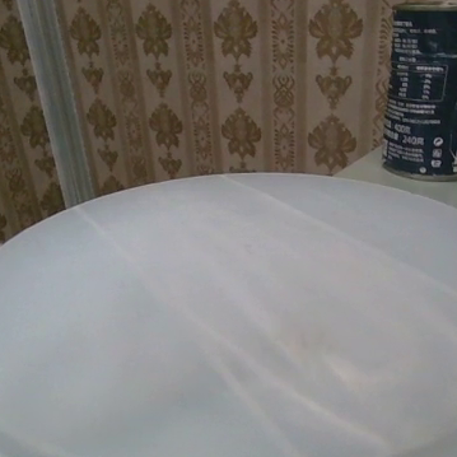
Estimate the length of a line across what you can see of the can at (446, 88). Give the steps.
True span ~ 10.7 cm
Edge pixels: (438, 180), (454, 1)
Apparent span = sqrt((454 - 438)**2 + (180 - 1)**2) = 180 px
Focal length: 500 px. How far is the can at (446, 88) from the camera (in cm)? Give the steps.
Distance = focal length * true span / apparent span = 500 * 10.7 / 180 = 29.7 cm
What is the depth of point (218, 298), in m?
0.06
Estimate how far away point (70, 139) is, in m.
0.89
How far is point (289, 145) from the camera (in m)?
0.69
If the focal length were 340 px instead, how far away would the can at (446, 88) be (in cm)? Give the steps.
Distance = focal length * true span / apparent span = 340 * 10.7 / 180 = 20.2 cm
